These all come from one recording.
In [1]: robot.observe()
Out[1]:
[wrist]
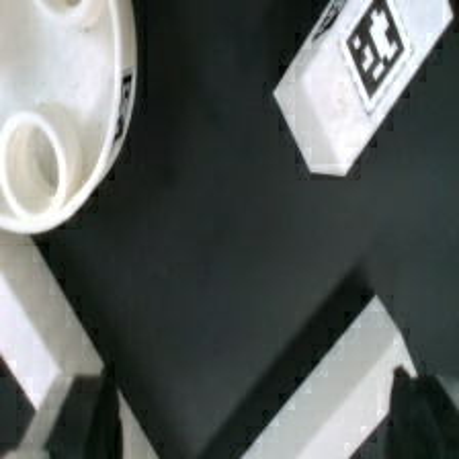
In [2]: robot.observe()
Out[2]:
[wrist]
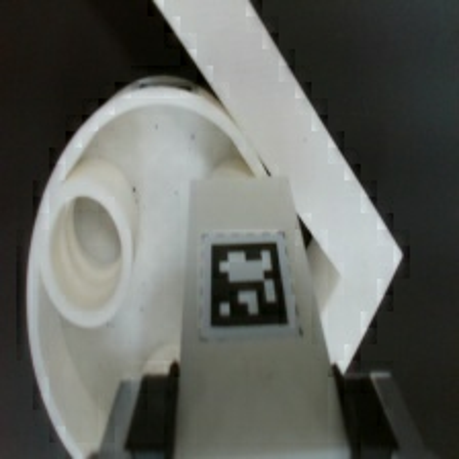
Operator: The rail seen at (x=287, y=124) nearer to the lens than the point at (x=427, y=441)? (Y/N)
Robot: Y
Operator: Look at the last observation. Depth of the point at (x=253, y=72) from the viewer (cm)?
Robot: around 11.3 cm
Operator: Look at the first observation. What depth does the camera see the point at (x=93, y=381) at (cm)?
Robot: around 7.5 cm
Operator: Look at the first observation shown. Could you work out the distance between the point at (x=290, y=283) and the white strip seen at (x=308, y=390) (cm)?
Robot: around 4.1 cm
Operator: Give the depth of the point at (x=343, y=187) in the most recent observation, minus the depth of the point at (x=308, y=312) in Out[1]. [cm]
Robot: -7.9 cm
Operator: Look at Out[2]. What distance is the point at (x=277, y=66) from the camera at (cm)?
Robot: around 11.4 cm
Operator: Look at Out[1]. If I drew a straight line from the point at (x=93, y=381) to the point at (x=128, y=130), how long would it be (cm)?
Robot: around 12.3 cm
